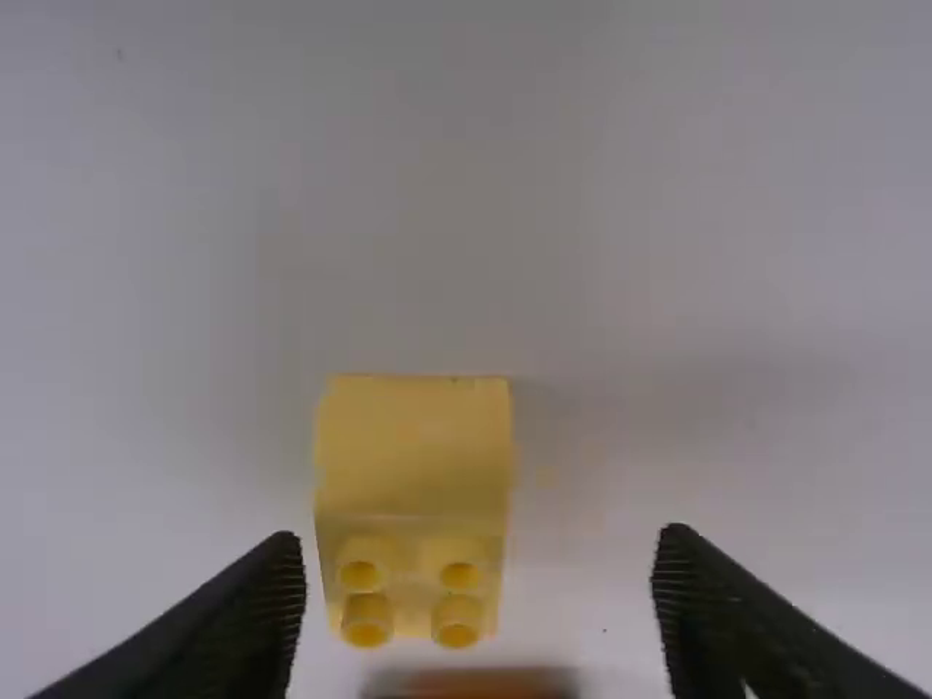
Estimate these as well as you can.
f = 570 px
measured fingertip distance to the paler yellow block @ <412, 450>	22 mm
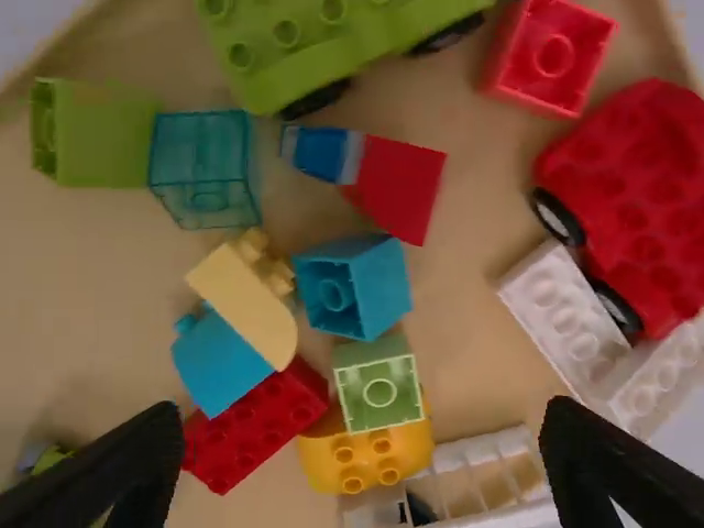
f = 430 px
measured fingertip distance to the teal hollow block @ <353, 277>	64 mm
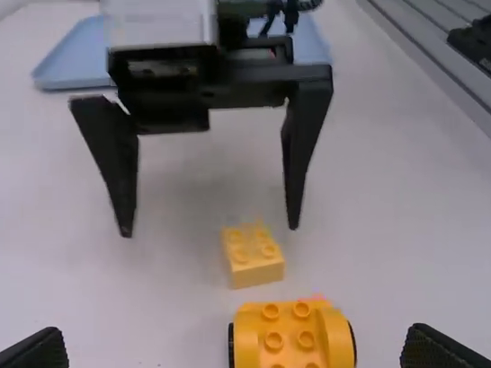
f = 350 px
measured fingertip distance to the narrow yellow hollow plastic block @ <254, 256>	123 mm
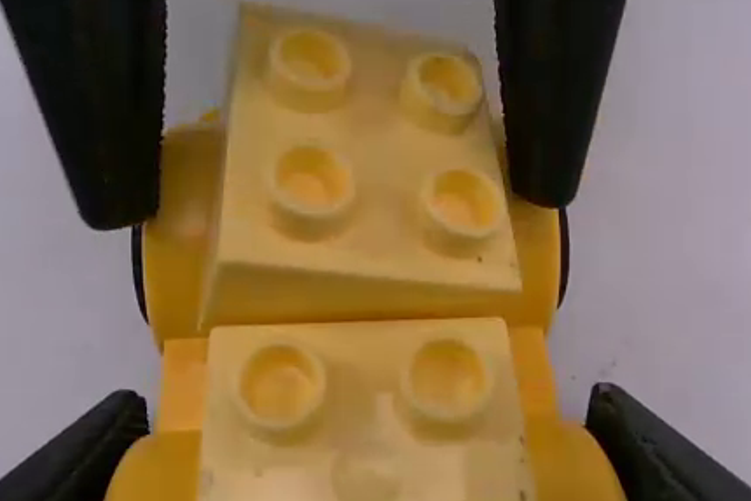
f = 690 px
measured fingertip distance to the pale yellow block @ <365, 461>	31 mm
